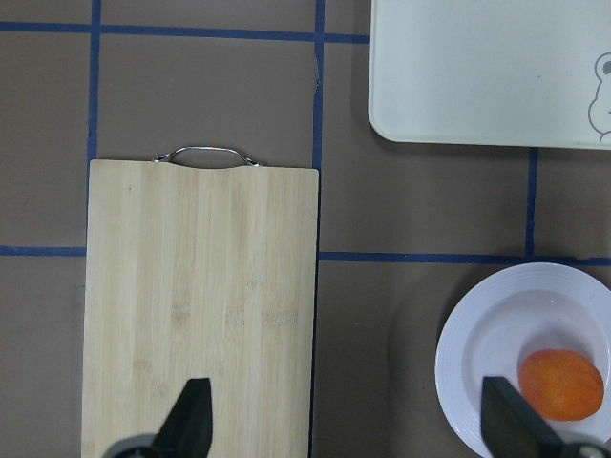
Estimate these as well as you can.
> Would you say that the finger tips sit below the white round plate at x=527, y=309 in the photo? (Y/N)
Y
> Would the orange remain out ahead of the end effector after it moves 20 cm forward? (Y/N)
Y
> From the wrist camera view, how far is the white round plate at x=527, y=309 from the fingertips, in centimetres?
39.6 cm
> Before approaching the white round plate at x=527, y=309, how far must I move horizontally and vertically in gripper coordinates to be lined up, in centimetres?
right 22.8 cm; down 6.3 cm
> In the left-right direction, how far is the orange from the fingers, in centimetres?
right 23.5 cm
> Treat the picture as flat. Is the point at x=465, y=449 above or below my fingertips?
below
